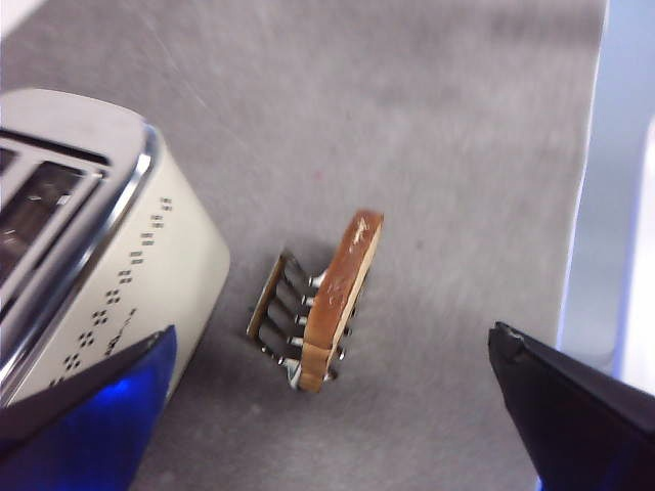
Input: What direction, left or right, puts the gripper in line with the toaster at x=134, y=257?
Output: Left
Input: Estimate the distance between the fingertips and the bread at x=343, y=297.
Output: 5.4 inches
Input: how far till the fingertips are even with the toaster at x=134, y=257
Output: 5.9 inches
